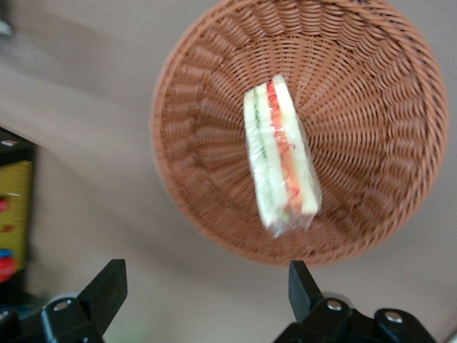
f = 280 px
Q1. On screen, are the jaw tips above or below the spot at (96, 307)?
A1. In the shot, the jaw tips are above the spot at (96, 307).

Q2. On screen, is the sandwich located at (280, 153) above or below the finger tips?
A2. The sandwich located at (280, 153) appears above the finger tips in the 2D image.

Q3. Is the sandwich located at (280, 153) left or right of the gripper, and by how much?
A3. That's 2.2 inches to the right.

